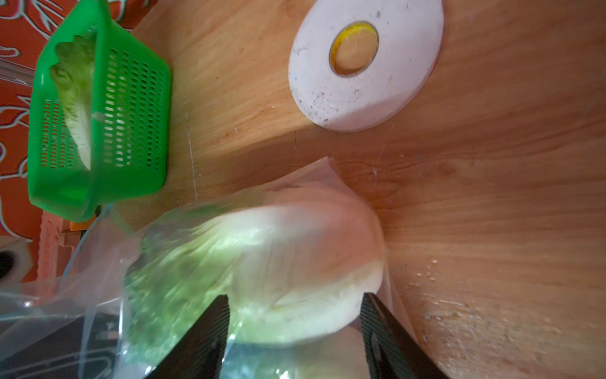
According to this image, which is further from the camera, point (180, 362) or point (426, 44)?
point (426, 44)

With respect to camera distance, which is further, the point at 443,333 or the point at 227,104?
the point at 227,104

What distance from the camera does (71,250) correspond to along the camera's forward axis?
0.449 meters

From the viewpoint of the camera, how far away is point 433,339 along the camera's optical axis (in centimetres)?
14.5

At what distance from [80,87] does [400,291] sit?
44.5 cm

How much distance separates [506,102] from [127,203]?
21.18 inches

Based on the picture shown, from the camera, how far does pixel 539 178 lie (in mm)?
121

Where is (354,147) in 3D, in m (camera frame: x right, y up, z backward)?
(0.049, 0.030, -0.179)

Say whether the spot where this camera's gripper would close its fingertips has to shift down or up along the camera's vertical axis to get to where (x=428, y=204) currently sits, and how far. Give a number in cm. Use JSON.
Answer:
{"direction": "up", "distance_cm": 3.8}

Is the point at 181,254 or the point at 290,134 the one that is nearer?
the point at 181,254

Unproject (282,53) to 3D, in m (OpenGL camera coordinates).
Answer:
(-0.014, 0.129, -0.223)

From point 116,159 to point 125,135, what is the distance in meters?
0.031

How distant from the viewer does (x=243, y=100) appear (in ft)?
0.826

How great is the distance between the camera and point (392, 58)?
0.516 ft

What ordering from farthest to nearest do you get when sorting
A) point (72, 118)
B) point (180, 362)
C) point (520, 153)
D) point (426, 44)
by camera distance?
point (72, 118) > point (426, 44) > point (520, 153) > point (180, 362)

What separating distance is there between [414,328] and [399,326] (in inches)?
4.11

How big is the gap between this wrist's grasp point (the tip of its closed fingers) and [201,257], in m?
0.069

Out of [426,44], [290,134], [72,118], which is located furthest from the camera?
[72,118]

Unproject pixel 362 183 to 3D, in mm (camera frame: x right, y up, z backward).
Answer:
(54, 1, -175)

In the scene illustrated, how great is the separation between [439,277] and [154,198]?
39.9cm

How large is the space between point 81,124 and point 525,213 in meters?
0.475

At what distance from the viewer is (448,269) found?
0.142 m

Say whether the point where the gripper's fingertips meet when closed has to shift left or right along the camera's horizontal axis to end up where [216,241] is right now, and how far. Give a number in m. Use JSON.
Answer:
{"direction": "left", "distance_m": 0.049}

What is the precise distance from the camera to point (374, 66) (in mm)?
164

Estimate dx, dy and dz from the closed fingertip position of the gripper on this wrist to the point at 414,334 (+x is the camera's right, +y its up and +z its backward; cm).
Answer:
(8.4, -4.9, -5.5)

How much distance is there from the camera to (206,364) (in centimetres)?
7.5

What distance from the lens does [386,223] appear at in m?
0.163
